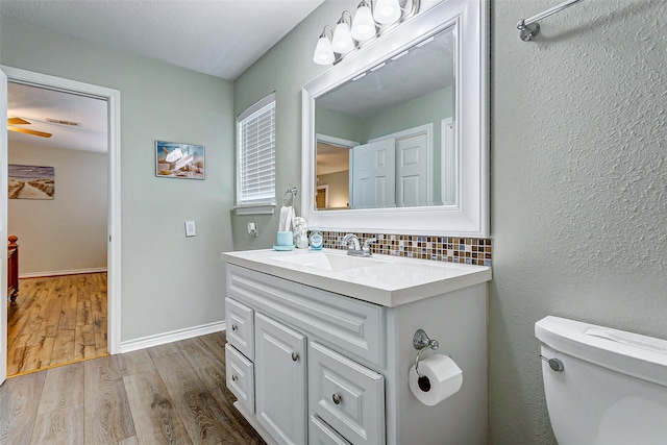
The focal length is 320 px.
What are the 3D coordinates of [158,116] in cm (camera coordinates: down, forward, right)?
(-87, 265, -143)

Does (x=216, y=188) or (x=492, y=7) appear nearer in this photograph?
(x=492, y=7)

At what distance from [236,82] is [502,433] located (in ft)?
10.3

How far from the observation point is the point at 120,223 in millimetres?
2486

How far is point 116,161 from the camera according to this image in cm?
245

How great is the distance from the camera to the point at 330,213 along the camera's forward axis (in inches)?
74.9

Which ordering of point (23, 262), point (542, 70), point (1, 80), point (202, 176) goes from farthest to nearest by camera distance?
point (23, 262)
point (202, 176)
point (1, 80)
point (542, 70)

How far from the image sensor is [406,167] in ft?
4.88

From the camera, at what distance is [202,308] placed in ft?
9.58

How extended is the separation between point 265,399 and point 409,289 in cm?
95

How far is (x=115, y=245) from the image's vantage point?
8.07 ft

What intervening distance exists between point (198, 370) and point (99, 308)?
7.37 ft

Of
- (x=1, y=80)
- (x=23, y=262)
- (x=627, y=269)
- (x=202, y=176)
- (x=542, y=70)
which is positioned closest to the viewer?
(x=627, y=269)

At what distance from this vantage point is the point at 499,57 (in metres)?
1.15

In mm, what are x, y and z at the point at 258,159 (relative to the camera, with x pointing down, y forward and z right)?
(-522, 2709, -622)

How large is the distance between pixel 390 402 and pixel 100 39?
294 cm

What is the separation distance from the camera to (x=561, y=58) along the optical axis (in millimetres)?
1004

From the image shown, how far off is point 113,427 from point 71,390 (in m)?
0.59

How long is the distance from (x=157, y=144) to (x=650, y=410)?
3054 mm

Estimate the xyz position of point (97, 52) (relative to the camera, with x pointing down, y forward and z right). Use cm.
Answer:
(-125, 240, -174)

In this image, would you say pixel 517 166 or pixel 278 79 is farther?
pixel 278 79

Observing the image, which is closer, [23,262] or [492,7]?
[492,7]

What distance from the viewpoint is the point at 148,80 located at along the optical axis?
2604 mm
